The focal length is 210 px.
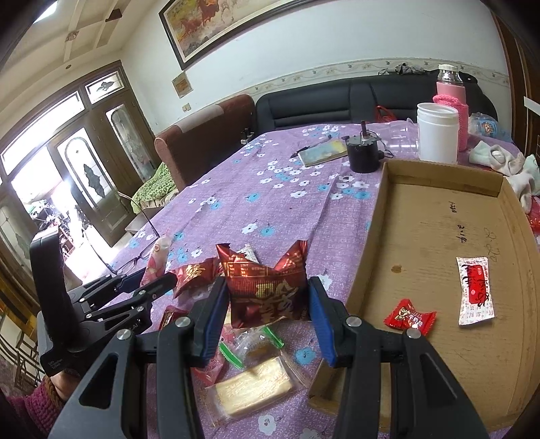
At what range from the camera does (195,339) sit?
0.220ft

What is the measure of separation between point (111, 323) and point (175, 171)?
1.429m

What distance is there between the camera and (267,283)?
4.08 inches

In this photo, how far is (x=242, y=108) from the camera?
161.8 centimetres

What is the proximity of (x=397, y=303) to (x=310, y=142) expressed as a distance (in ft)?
1.511

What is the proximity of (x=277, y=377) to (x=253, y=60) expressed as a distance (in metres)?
2.095

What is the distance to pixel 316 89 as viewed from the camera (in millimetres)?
1235

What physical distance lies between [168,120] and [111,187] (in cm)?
132.0

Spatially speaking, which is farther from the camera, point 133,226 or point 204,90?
point 204,90

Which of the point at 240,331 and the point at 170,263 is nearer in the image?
the point at 240,331

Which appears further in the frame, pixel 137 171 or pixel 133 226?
pixel 137 171

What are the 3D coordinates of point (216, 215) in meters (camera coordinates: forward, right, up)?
(0.381, -0.097, 0.022)

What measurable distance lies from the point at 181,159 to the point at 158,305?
1299 mm

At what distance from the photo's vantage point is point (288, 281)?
106 millimetres

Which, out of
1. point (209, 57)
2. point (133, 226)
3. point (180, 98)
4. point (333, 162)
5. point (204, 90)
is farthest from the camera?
point (180, 98)

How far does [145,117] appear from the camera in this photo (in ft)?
8.728

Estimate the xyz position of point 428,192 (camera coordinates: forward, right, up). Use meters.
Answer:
(0.227, 0.228, 0.048)

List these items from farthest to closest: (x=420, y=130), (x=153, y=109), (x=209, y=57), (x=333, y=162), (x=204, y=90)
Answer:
(x=153, y=109) > (x=204, y=90) > (x=209, y=57) > (x=333, y=162) > (x=420, y=130)

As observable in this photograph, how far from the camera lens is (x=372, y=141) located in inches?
11.81

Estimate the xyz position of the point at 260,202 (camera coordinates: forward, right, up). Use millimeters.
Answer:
(358, -13, 42)

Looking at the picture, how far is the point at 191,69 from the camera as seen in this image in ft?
5.700

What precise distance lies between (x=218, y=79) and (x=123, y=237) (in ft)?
8.393

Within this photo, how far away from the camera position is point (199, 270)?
0.252 meters
